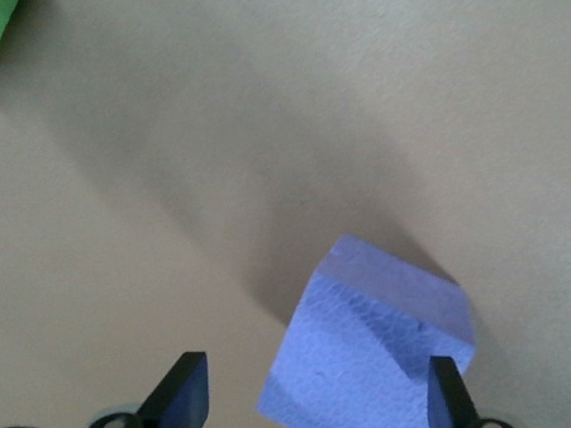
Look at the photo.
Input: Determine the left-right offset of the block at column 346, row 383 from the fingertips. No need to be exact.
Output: right by 10 millimetres
